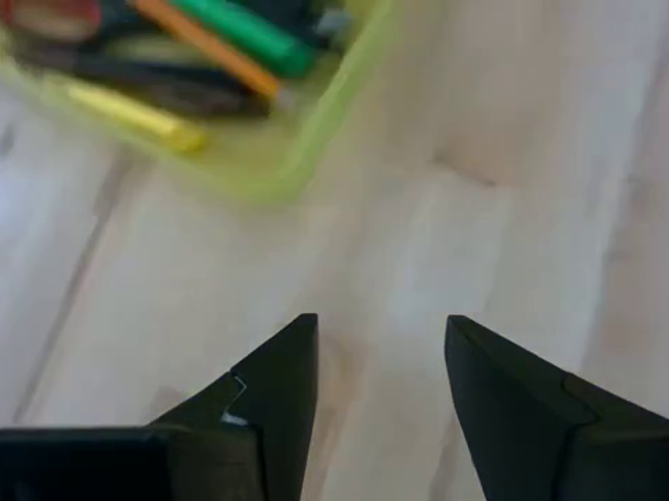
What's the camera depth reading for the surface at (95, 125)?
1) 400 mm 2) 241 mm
2) 241 mm
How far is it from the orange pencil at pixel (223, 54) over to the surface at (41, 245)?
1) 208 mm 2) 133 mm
2) 133 mm
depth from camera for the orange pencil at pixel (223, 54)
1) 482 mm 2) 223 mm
2) 223 mm
